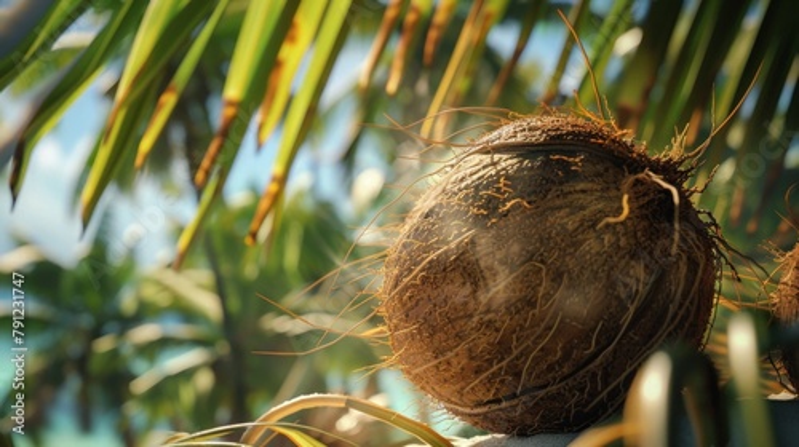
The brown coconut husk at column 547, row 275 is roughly 13.3 centimetres across.
